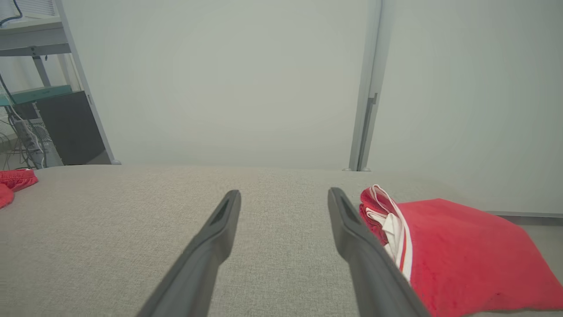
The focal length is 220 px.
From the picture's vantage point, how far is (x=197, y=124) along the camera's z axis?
2.503ft

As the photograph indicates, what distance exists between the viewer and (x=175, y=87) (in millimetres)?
709

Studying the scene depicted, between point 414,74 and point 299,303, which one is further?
point 414,74

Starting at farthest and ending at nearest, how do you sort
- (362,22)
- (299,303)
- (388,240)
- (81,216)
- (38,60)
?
(38,60)
(362,22)
(81,216)
(388,240)
(299,303)

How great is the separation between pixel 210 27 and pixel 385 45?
51.7cm

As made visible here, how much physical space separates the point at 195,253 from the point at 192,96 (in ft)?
2.43

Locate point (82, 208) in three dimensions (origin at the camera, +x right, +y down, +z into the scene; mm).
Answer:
(-334, 86, 356)

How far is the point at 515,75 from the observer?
24.62 inches

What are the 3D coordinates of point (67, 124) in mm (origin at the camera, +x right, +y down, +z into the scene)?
(-1108, -172, 1092)

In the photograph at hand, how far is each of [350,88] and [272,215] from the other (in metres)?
0.53

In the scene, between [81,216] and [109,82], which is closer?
[81,216]

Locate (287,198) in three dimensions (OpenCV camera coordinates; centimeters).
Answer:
(1.3, 7.2, 37.8)

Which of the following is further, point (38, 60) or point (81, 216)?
point (38, 60)

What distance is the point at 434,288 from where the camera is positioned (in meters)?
0.21

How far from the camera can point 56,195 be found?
39.9 cm

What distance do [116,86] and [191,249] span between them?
86.5cm

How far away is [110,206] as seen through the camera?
14.04 inches

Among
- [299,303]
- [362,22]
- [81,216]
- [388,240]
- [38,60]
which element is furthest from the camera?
[38,60]

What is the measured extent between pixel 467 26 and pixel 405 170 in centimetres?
47.0

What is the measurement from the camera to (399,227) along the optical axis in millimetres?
269

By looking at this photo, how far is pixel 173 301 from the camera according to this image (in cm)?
5.5

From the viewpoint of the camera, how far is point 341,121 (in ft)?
2.43

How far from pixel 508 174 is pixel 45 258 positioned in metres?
1.23
